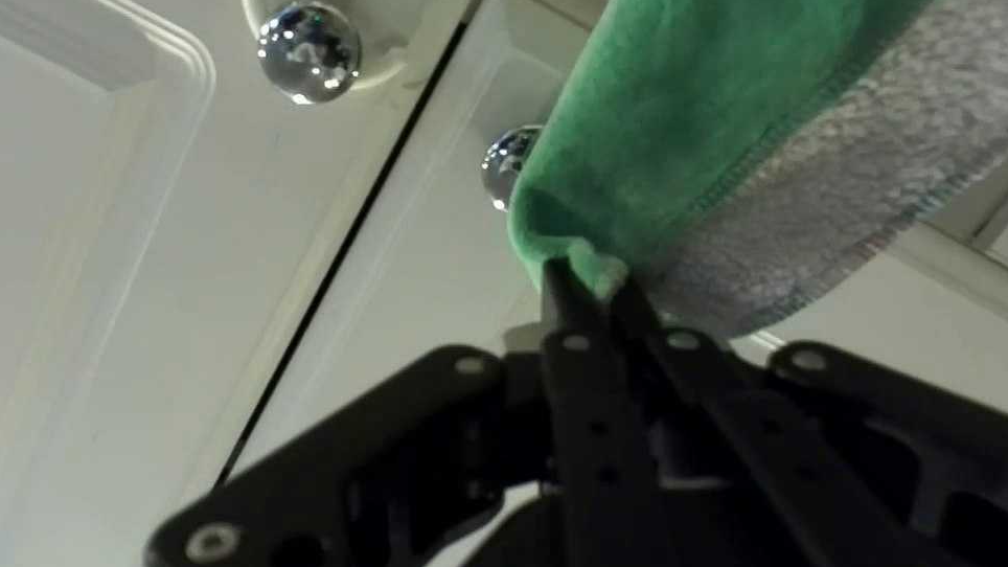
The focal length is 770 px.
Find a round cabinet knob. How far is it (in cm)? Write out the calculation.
Pixel: (311, 51)
Edge pixels: (276, 13), (346, 91)
Span in pixels = √((346 − 276)² + (91 − 13)²) = 105 px
True span ≈ 3.1 cm
Depth = focal length × true span ÷ span in pixels = 770 × 3.1 ÷ 105 = 22.7 cm
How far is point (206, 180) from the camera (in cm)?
26.3
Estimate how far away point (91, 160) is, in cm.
25.9
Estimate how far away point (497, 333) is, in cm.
28.7
